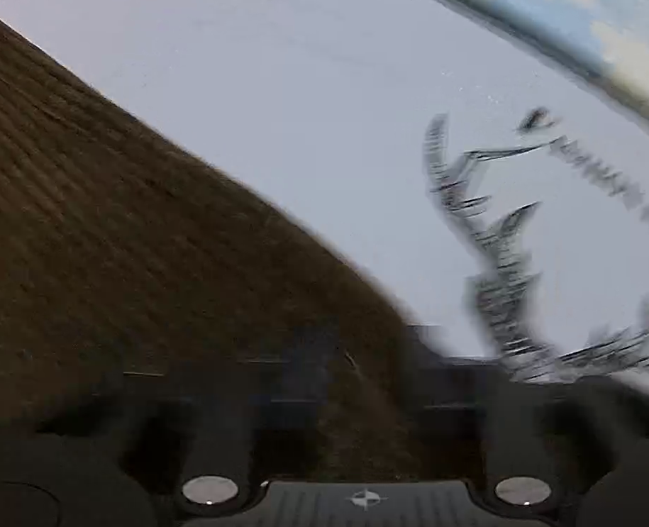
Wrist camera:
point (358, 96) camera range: 247 mm.
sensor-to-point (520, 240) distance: 216 mm.
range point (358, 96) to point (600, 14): 237 mm.
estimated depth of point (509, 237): 216 mm.
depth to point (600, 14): 334 mm.
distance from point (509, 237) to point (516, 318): 39 mm.
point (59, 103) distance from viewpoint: 215 mm.
